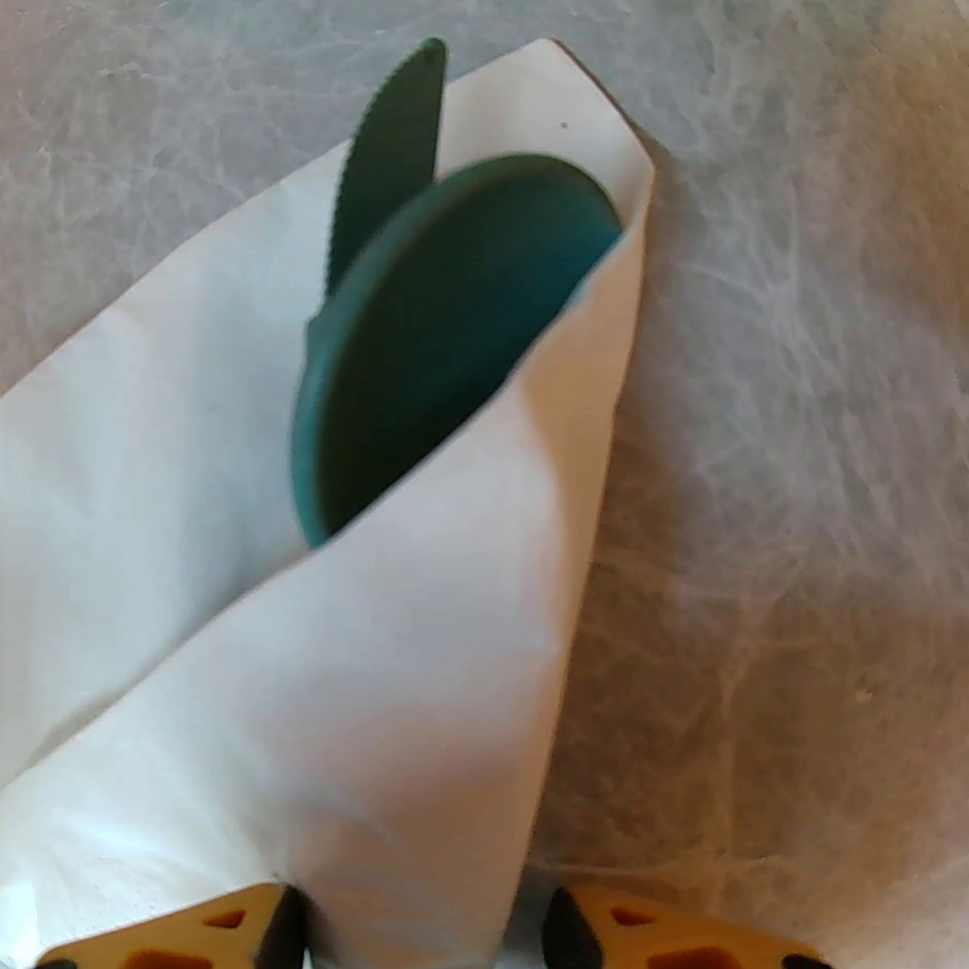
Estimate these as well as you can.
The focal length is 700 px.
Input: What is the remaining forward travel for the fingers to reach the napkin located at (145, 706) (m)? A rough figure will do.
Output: 0.02
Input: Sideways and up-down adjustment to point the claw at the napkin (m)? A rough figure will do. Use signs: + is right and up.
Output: [-0.04, +0.02]
